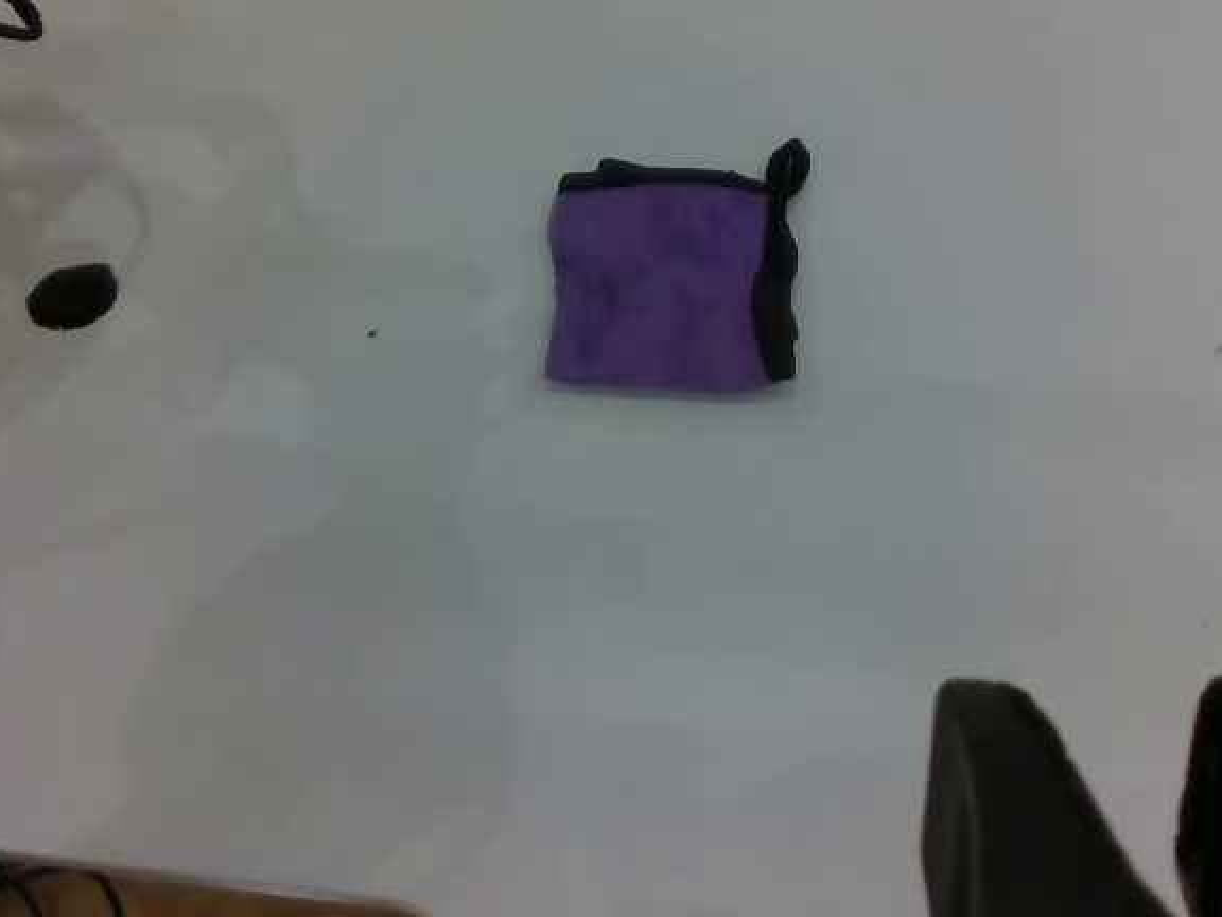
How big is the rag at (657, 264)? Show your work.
True span ≈ 11.2 cm
Edges: (551, 263), (795, 267)
Span in pixels = √((795 - 551)² + (267 - 263)²) = 244 px
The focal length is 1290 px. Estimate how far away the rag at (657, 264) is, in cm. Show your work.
Depth = focal length · true span / span in pixels = 1290 · 11.2 / 244 = 59.2 cm
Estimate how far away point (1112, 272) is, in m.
0.57
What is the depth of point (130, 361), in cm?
60.0
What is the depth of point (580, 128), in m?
0.65
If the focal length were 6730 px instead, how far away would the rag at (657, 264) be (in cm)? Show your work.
Depth = focal length · true span / span in pixels = 6730 · 11.2 / 244 = 308.9 cm
